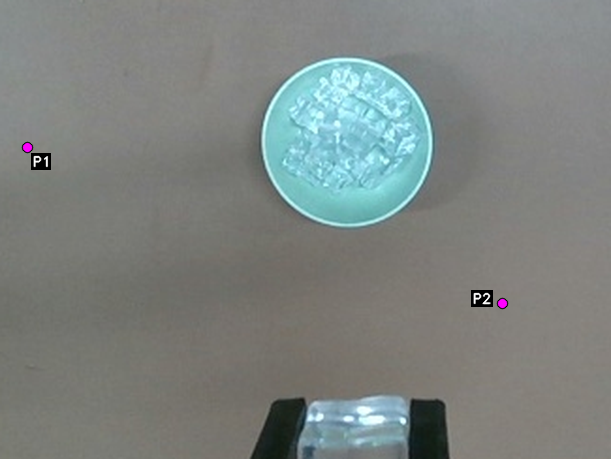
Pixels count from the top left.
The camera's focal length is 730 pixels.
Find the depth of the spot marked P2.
63.2 cm

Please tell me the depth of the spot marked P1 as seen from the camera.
66.7 cm

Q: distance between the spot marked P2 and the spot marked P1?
43.8 cm

